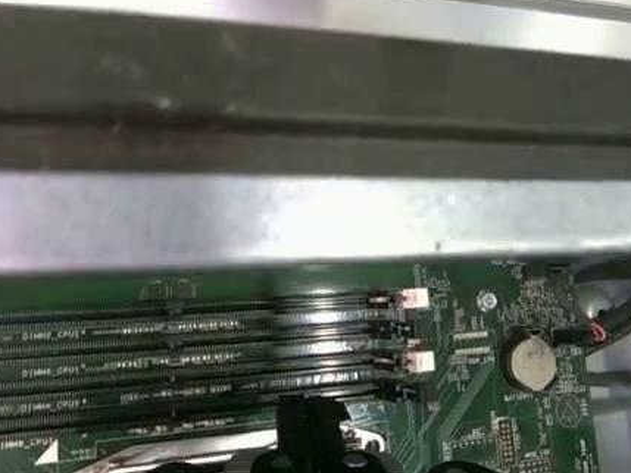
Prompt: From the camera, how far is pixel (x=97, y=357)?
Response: 17.4 cm.

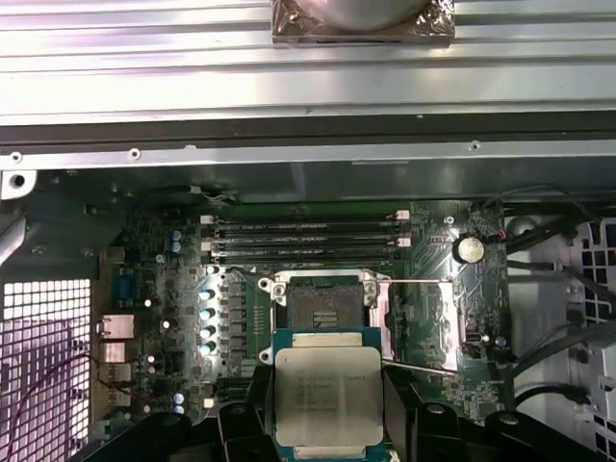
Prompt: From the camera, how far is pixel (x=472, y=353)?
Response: 29.1 cm.

